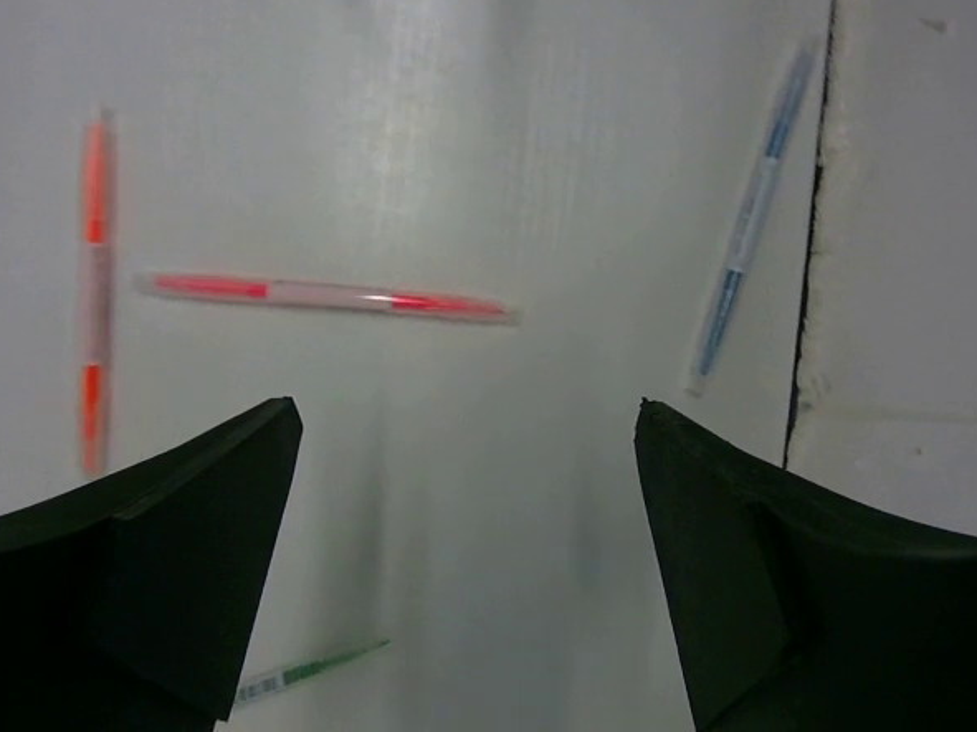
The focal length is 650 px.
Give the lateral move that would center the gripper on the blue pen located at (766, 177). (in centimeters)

right by 12.2 cm

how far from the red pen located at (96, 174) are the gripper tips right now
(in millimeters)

around 198 mm

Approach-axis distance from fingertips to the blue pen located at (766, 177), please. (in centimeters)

around 13.8 cm

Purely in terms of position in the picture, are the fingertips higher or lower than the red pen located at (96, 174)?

lower

